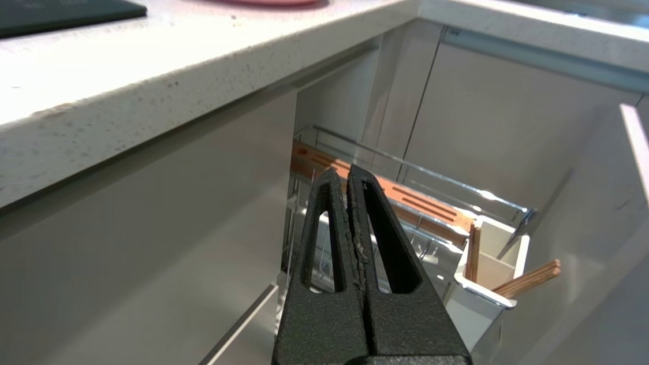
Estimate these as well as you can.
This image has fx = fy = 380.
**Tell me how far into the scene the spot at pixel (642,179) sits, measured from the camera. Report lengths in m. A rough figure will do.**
0.36 m.

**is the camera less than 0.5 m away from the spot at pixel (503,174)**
No.

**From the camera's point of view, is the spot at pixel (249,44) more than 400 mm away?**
No.

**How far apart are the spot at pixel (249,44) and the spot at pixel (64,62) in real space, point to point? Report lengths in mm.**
130 mm.

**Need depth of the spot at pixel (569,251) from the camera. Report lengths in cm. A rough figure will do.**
48 cm.

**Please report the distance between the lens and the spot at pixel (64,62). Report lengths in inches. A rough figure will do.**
9 in.

